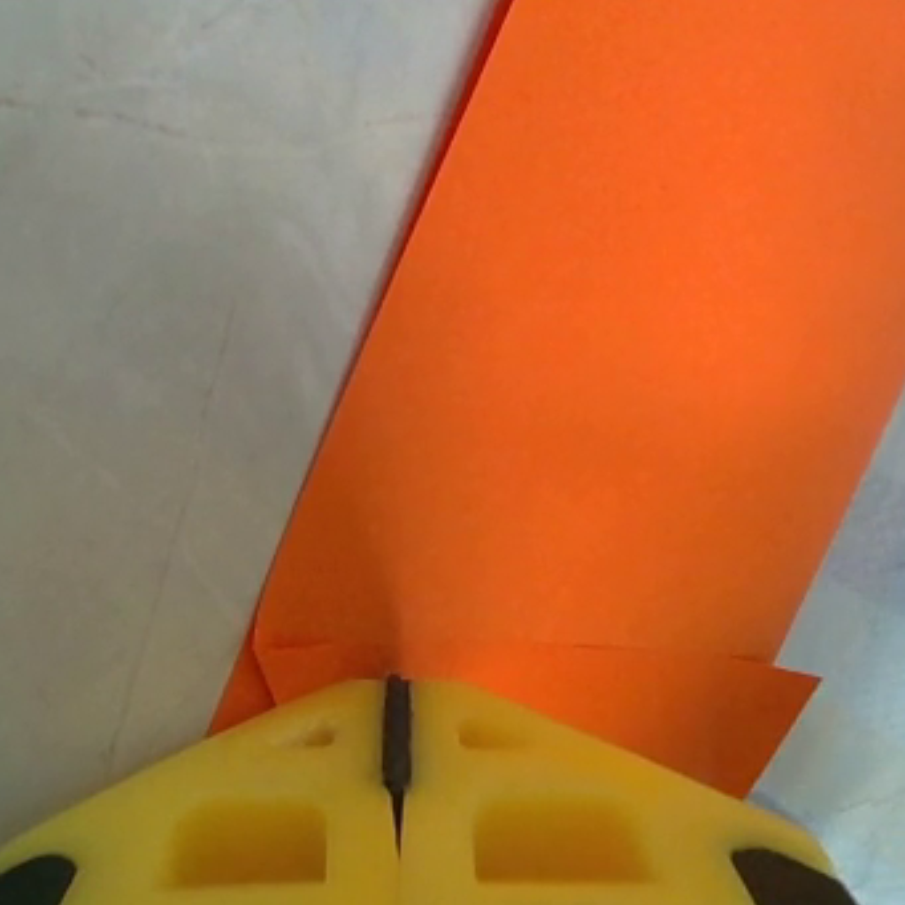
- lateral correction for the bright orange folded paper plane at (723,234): right
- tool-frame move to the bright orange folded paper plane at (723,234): 1.3 inches right, 1.4 inches up and 1.3 inches forward
